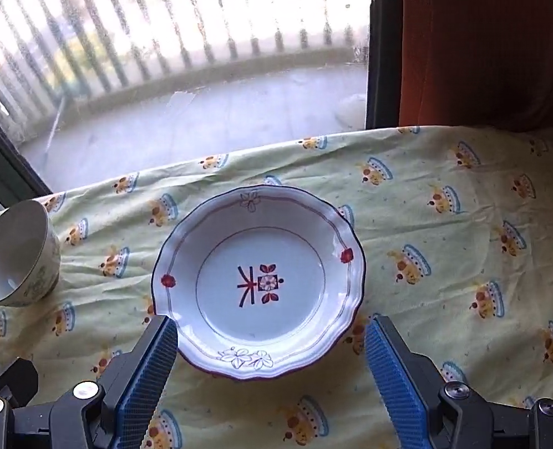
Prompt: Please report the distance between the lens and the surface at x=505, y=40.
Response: The surface at x=505, y=40 sits about 10.7 in away.

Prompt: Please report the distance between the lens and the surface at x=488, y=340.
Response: The surface at x=488, y=340 sits about 9.3 in away.

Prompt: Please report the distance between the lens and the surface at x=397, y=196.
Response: The surface at x=397, y=196 sits about 13.2 in away.

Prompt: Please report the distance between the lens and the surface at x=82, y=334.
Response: The surface at x=82, y=334 sits about 11.3 in away.

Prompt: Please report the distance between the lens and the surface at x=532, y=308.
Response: The surface at x=532, y=308 sits about 9.6 in away.

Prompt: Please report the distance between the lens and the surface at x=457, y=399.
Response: The surface at x=457, y=399 sits about 2.8 in away.

